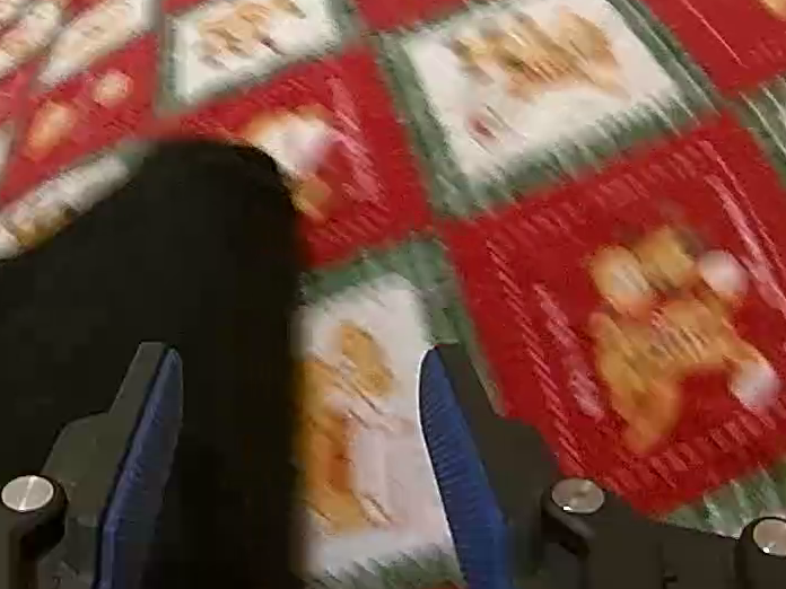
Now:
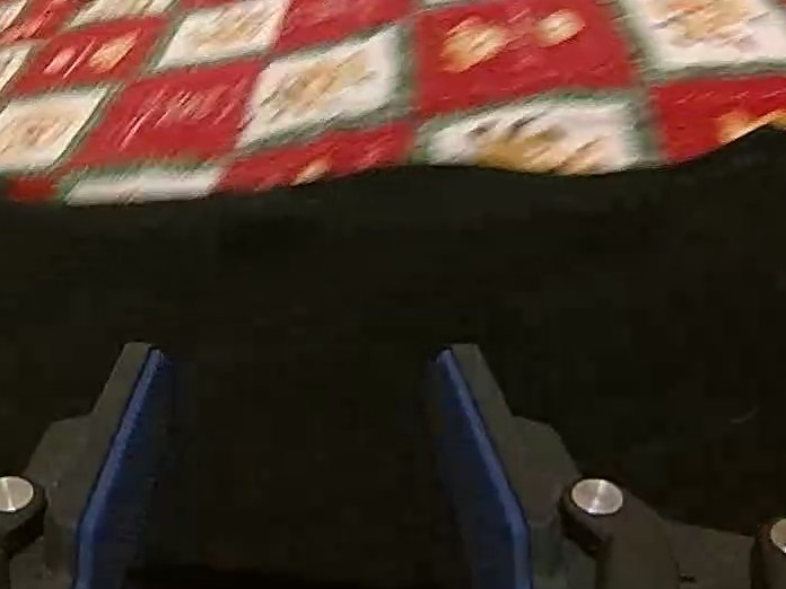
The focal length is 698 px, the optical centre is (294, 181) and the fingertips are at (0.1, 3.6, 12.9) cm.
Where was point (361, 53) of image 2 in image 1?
out of view
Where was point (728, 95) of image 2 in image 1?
[227, 114]
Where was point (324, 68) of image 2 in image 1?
out of view
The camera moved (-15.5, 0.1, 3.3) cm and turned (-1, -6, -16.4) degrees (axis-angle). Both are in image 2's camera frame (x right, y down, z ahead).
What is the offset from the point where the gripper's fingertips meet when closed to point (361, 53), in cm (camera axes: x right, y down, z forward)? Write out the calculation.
Same point in image 1: out of view, so can't triangulate
Depth ≈ 34.1 cm
Right of the camera = (x - centre x) * depth / focal length = (361 - 294) * 34.1 / 698 = 3.3 cm
Down from the camera = (y - centre y) * depth / focal length = (53 - 181) * 34.1 / 698 = -6.3 cm
From the fingertips = (right, down, depth) - fingertips = (3.3, -6.3, 34.1) - (0.1, 3.6, 12.9) = (3.2, -9.9, 21.2) cm
Between the fingers? no
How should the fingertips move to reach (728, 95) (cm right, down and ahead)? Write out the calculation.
Same point in image 1: (227, 114)
Lens distortion: too large to triangulate
Depth ≈ 23.0 cm
Right of the camera ≈ 16.8 cm
Down from the camera ≈ -3.3 cm
From the fingertips = (right, down, depth) - fingertips = (16.8, -3.3, 23.0) - (0.1, 3.6, 12.9) = (16.7, -6.9, 10.1) cm
Between the fingers? no
